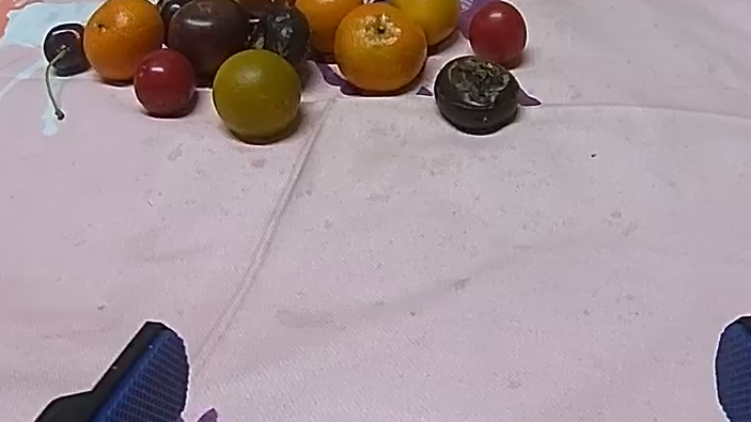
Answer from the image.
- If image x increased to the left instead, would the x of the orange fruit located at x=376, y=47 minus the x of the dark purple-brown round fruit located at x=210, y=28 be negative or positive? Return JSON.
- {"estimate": "negative"}
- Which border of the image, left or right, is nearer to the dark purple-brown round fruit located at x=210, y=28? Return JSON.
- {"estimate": "left"}
